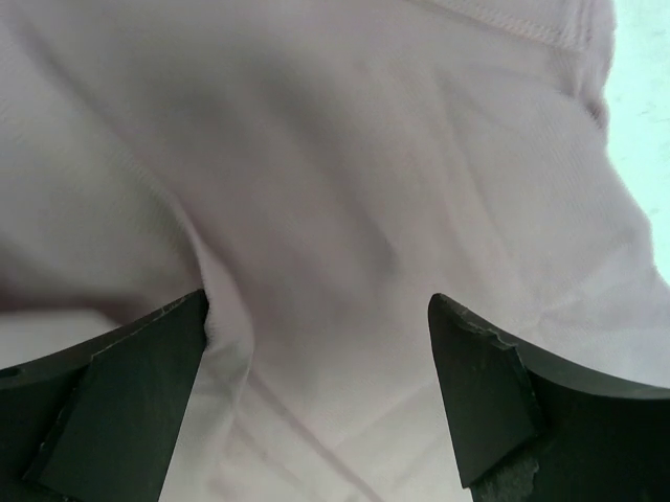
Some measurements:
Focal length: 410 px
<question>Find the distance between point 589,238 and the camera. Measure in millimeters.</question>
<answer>190 mm</answer>
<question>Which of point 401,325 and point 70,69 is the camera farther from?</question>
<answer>point 401,325</answer>
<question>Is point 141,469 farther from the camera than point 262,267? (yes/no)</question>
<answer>no</answer>
